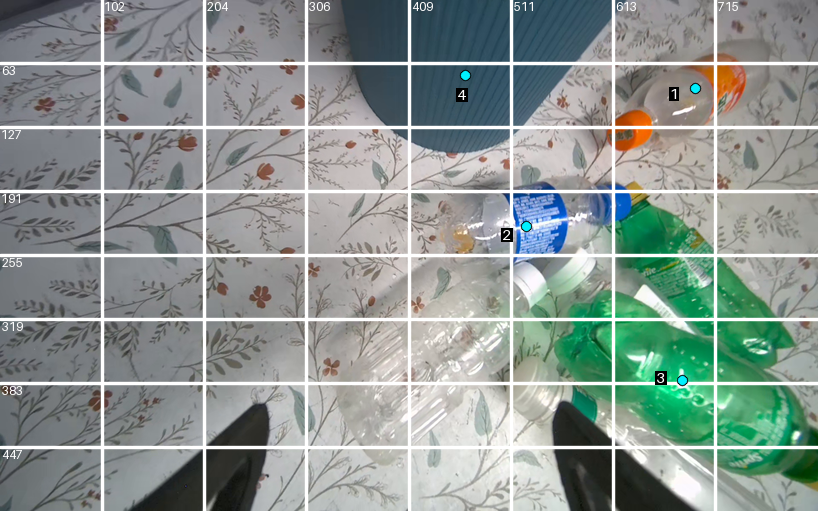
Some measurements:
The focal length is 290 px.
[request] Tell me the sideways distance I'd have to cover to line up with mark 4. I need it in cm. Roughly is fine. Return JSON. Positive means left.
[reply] {"left_cm": -4}
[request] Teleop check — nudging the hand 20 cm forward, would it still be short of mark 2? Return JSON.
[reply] {"value": false}
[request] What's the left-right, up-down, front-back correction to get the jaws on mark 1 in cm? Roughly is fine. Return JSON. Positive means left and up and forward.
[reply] {"left_cm": -25, "up_cm": 10, "forward_cm": 22}
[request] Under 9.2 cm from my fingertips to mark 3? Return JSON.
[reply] {"value": false}
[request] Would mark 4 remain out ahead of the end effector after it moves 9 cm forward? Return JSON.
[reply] {"value": true}
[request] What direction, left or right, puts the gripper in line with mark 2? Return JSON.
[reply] {"value": "right"}
